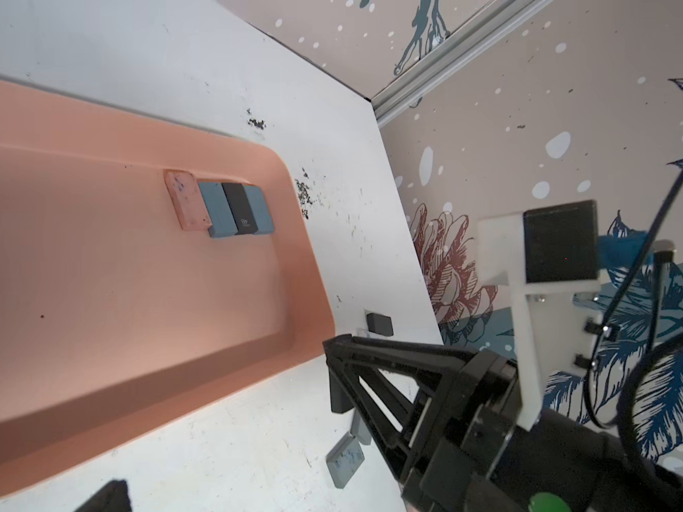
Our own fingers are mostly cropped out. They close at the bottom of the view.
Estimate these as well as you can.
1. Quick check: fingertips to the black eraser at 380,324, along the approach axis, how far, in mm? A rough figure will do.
About 324 millimeters.
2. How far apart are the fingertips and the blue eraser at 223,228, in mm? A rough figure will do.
About 236 millimeters.
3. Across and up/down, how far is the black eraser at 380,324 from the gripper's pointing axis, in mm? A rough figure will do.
Right 112 millimeters and down 142 millimeters.
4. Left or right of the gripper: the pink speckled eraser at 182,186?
Left.
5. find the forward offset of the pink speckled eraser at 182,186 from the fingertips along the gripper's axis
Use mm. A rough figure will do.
About 224 millimeters.
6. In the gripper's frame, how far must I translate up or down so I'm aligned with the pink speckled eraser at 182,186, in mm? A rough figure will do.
Up 39 millimeters.
